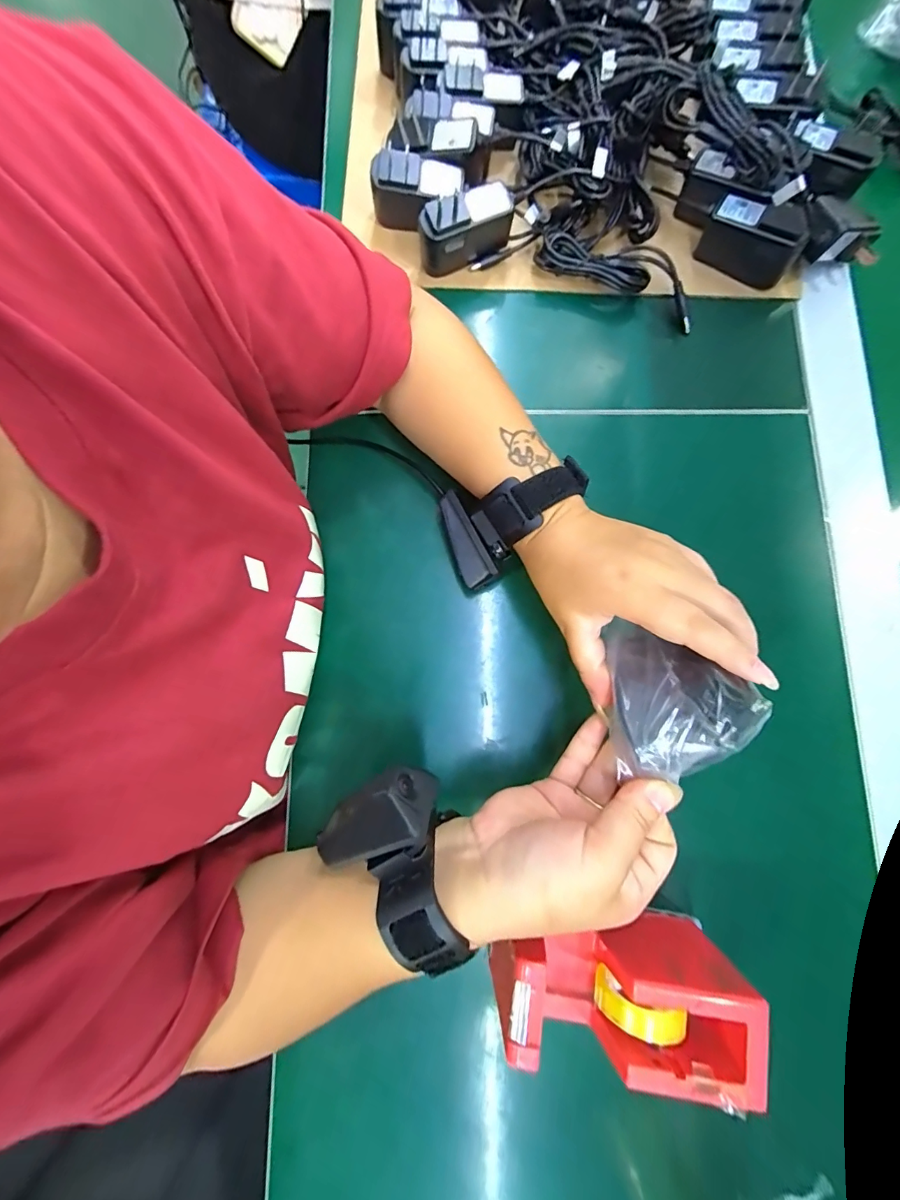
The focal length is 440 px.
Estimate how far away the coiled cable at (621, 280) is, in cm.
35.9
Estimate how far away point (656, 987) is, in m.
0.220
